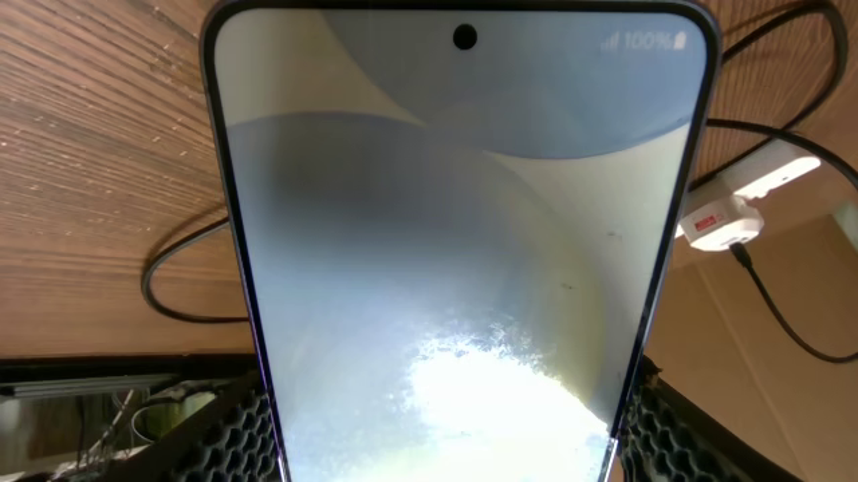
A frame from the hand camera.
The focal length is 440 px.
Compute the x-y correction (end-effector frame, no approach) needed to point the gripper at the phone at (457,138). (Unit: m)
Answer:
right: 0.005 m and up: 0.057 m
